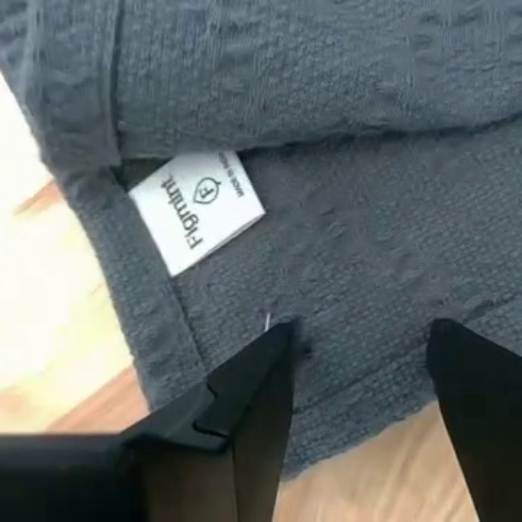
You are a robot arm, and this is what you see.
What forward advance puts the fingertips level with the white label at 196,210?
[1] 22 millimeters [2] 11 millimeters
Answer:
[1] 22 millimeters
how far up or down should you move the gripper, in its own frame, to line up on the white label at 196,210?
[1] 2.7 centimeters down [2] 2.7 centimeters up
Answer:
[2] 2.7 centimeters up
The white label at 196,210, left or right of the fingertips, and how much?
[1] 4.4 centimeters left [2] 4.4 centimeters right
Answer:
[1] 4.4 centimeters left
